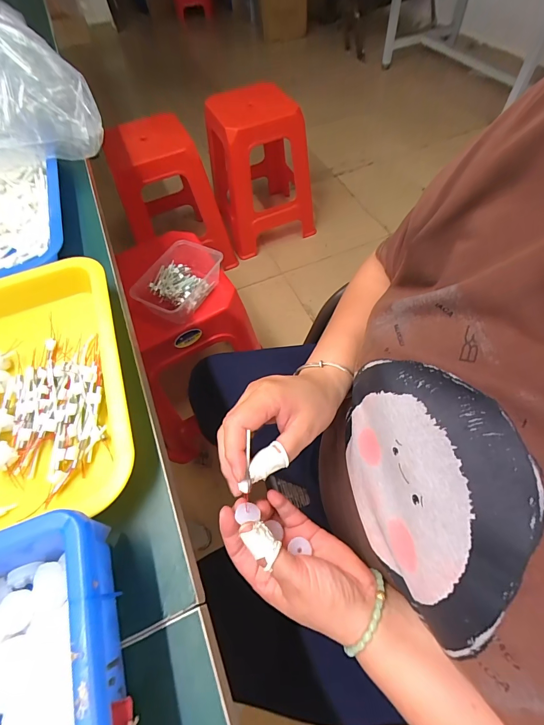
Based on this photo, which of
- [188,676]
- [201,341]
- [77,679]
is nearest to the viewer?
[77,679]

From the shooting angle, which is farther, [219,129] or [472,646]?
[219,129]

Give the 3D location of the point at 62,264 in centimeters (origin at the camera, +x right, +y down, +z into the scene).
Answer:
(-21.4, -10.0, 34.7)

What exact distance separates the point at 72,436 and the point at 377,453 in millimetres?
248

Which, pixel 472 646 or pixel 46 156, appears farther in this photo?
pixel 46 156

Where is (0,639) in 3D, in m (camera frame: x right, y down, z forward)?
(-0.158, 0.161, 0.197)

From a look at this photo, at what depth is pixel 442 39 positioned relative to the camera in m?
1.99

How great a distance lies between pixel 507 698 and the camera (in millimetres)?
183

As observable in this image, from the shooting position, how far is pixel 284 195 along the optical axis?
157.7 cm

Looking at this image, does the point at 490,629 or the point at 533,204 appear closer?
the point at 490,629

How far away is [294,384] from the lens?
292mm

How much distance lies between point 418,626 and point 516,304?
0.24 m

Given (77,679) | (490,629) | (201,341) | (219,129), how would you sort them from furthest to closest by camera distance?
(219,129), (201,341), (490,629), (77,679)

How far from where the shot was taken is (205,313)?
681mm

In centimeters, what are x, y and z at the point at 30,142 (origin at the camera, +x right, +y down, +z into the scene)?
(-30.7, -28.0, 43.2)

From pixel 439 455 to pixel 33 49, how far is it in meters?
0.73

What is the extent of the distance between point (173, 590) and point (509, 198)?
33.7cm

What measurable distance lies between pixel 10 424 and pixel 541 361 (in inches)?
15.19

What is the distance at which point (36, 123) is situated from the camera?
16.78 inches

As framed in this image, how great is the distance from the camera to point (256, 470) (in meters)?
0.27

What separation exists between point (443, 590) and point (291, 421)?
15.0 cm

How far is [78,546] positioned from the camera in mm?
183

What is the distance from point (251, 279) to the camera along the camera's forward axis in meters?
1.31
